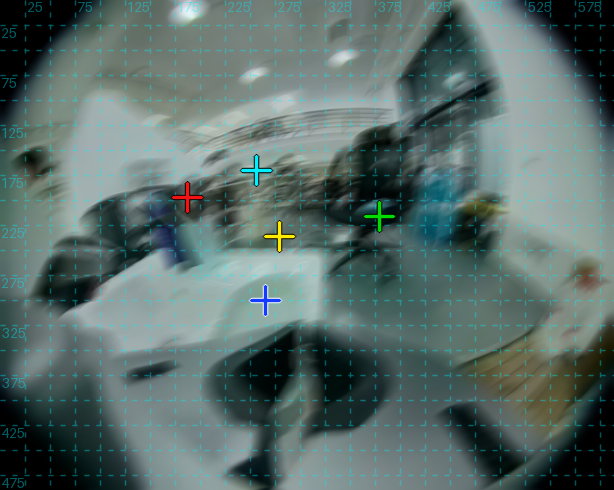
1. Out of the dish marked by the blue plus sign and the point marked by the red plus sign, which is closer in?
The dish marked by the blue plus sign is closest.
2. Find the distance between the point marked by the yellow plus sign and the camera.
It's roughly 2.04 meters from the lens.
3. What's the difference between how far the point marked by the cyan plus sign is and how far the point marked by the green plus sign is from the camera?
Estimated 4.28 meters.
